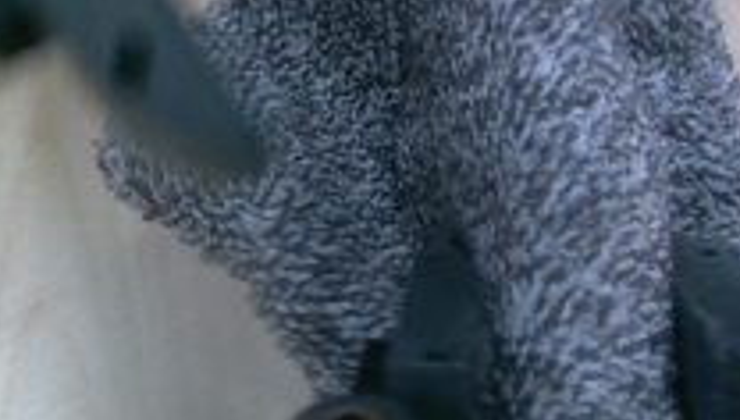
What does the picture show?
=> A close-up of a fuzzy, speckled grey cloth on a pale wood-like surface, with dark gripper parts around it.
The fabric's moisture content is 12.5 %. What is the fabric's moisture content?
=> 12.5 %
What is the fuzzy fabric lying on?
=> The fuzzy fabric is on a pale wood-like surface.
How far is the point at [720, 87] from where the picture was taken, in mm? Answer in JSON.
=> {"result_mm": 98}
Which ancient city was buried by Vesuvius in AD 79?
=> Pompeii
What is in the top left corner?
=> A dark, blurry gripper part
